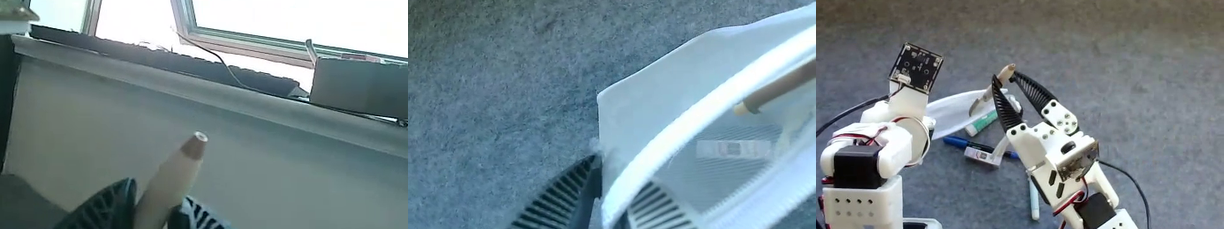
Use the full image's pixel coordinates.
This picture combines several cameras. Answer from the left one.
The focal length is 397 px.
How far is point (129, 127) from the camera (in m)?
0.592
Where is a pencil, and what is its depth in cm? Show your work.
Location: (168, 177)
Endpoints: (137, 203), (166, 222)
Size in pixels = sqrt((166 - 137)^2 + (222 - 203)^2) = 35 px
Physical size: about 1.1 cm
Depth = focal length * physical size / size in pixels = 397 * 1.1 / 35 = 12.5 cm
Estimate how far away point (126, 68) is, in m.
0.560
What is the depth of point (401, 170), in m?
0.409
